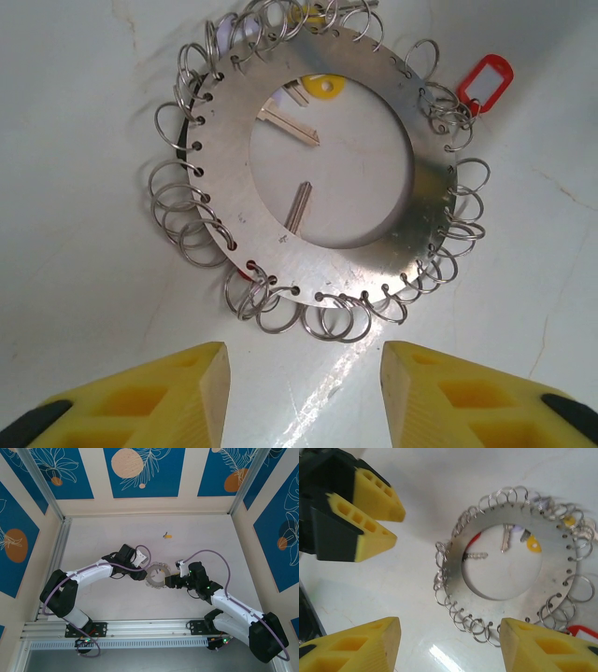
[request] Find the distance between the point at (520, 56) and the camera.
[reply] about 228 millimeters
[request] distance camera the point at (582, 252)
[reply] about 225 millimeters
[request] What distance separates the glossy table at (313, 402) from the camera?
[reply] about 169 millimeters
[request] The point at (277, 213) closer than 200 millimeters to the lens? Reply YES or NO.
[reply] YES
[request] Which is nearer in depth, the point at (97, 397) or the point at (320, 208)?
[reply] the point at (97, 397)
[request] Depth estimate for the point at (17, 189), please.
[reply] about 145 millimeters
